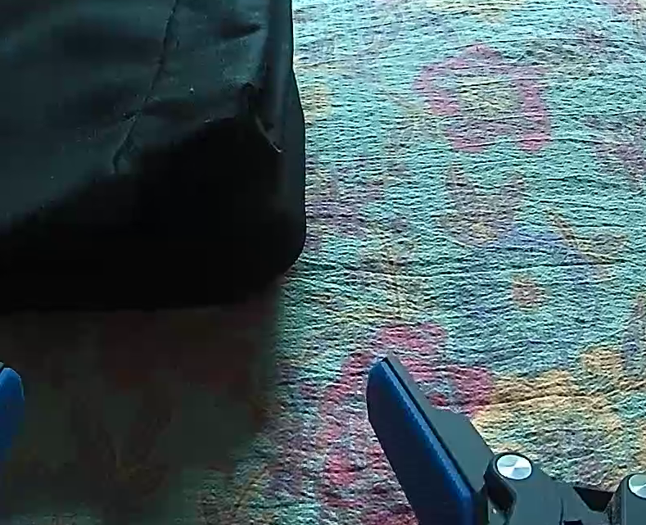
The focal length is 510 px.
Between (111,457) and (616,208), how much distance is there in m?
0.22

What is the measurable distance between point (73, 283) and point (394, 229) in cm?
11.8

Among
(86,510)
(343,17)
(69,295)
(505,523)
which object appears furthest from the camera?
(343,17)

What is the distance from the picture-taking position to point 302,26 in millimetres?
256

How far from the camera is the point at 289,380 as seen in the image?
0.517ft

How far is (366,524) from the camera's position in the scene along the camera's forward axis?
0.437 ft

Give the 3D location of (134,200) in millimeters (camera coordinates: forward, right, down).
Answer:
(142, -56, -19)

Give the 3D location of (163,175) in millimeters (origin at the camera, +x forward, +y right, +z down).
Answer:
(141, -47, -26)

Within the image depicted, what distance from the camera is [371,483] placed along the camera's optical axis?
140 mm

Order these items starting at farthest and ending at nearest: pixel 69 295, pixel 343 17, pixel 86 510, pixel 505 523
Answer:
pixel 343 17 → pixel 69 295 → pixel 86 510 → pixel 505 523

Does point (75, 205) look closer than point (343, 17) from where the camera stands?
Yes

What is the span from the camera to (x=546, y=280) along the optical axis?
177 mm

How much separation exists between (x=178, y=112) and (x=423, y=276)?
0.331 ft

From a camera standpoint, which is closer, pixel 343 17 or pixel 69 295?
pixel 69 295

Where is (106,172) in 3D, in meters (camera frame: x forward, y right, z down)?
(0.140, -0.065, -0.027)

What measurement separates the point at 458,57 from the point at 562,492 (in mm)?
220

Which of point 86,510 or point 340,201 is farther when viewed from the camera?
point 340,201

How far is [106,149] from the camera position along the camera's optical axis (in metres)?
0.15

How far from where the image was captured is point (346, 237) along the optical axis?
0.611 ft

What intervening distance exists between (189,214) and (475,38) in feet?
0.64

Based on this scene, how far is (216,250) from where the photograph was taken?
157 mm

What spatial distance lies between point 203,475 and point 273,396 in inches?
1.29

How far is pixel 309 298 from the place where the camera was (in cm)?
17.3
